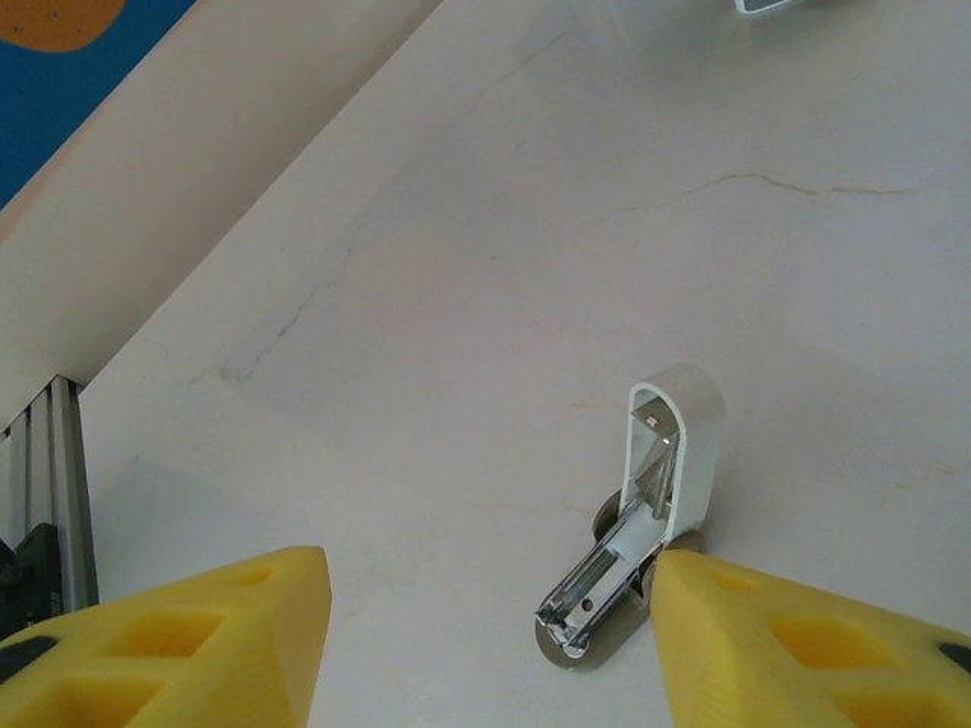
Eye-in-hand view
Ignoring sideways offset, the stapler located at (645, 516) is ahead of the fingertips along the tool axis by 0.079 m.
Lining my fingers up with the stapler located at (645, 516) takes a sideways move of 0.050 m to the right.
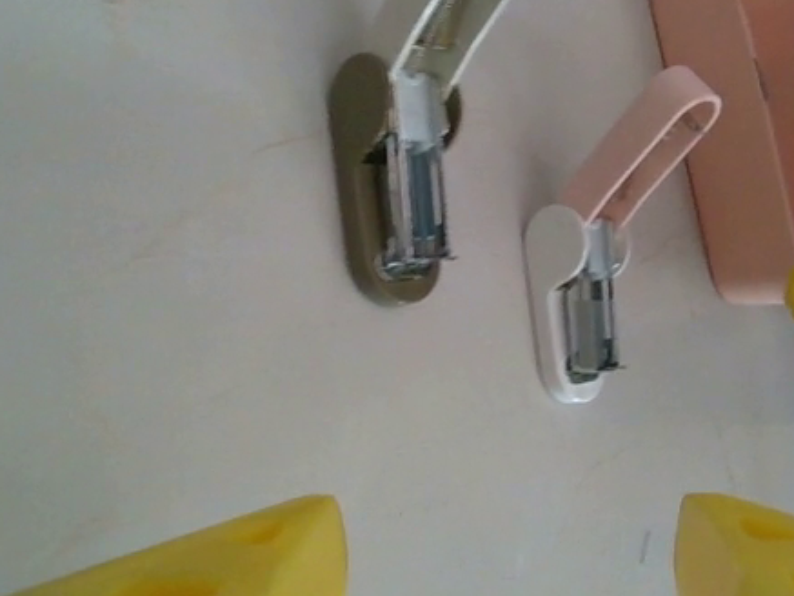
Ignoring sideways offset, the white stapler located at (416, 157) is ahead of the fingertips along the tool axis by 0.114 m.
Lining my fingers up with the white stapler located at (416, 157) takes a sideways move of 0.024 m to the left.
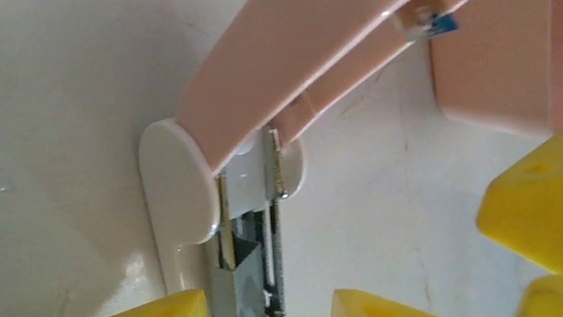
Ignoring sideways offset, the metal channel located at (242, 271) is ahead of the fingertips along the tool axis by 0.007 m.
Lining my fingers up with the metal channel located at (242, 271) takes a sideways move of 0.006 m to the left.
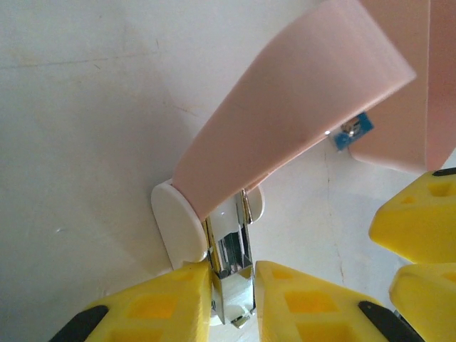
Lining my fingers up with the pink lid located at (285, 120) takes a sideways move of 0.008 m to the right.
